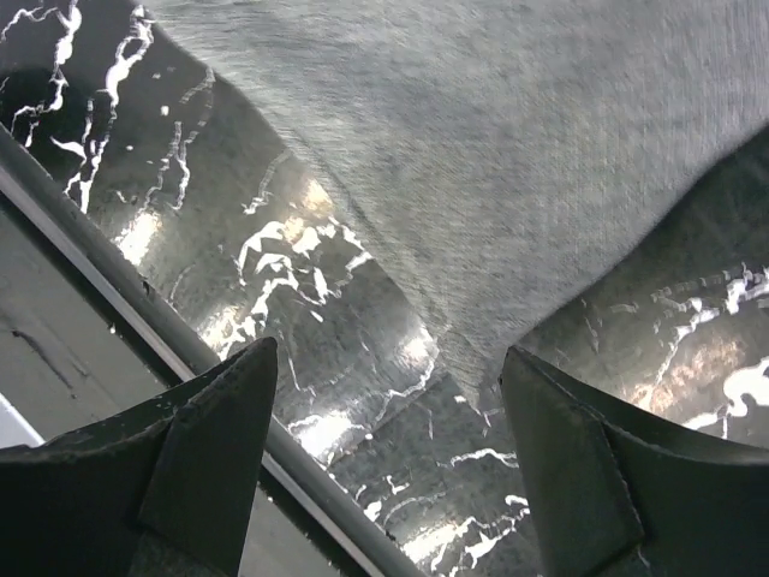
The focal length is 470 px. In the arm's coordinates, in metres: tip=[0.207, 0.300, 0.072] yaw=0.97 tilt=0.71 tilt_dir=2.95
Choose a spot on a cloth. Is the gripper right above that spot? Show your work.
Cloth: pixel (500, 143)
Where the gripper would land: (424, 314)
Offset right in the picture ≈ 0.029 m
Offset up in the picture ≈ 0.066 m
Picture right, in the arm's axes = (cos(yaw), sin(yaw)) = (cos(0.97), sin(0.97)) = (0.565, 0.825)
Picture up, in the arm's axes = (-sin(yaw), cos(yaw)) = (-0.825, 0.565)
Move = offset right · picture right + offset up · picture up = 0.029 · (0.565, 0.825) + 0.066 · (-0.825, 0.565) = (-0.038, 0.061) m
Target = tip + move = (0.207, 0.300) + (-0.038, 0.061) = (0.169, 0.361) m
Distance to move = √((-0.038)² + 0.061²) = 0.072 m
Lined up (within 0.02 m)? 0.072 ≥ 0.02, so no
